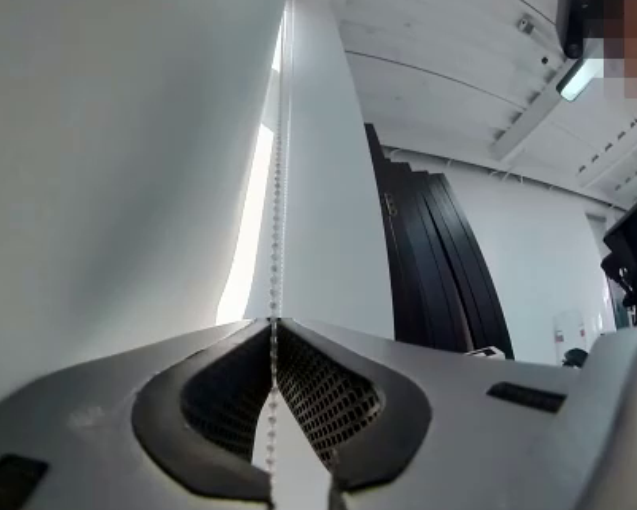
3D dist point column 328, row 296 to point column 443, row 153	84.7 inches
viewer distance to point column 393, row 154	77.0 inches
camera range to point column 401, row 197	25.2 inches
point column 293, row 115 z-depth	16.7 inches
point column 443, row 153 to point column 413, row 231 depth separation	51.9 inches
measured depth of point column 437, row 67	51.4 inches
